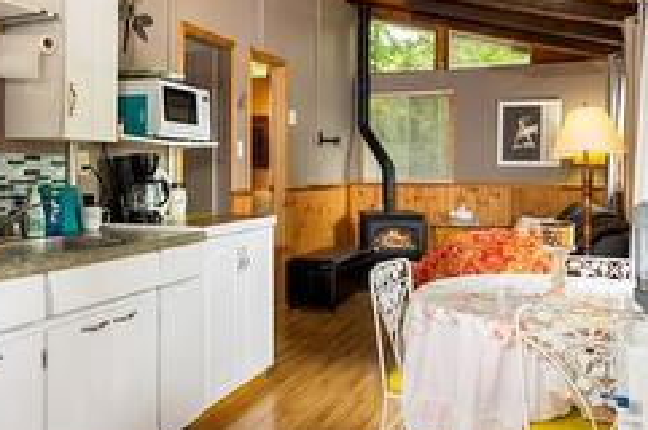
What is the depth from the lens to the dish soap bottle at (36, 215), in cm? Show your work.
Edge pixels: (36, 185), (35, 238)
Actual size parallel to the image plane: about 23.0 cm
Apparent size = sqrt((36 - 35)^2 + (238 - 185)^2) = 53 px
Focal length: about 660 px
Distance = focal length * actual size / apparent size = 660 * 23.0 / 53 = 286.4 cm
